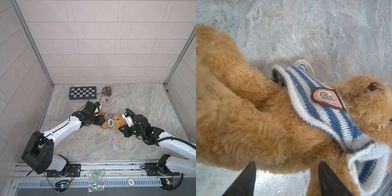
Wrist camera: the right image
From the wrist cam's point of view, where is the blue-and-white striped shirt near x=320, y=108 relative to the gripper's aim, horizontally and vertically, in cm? Right by 3.5 cm; up by 3.4 cm.
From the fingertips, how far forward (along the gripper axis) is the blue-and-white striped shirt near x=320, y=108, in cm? Approx. 3.5 cm.
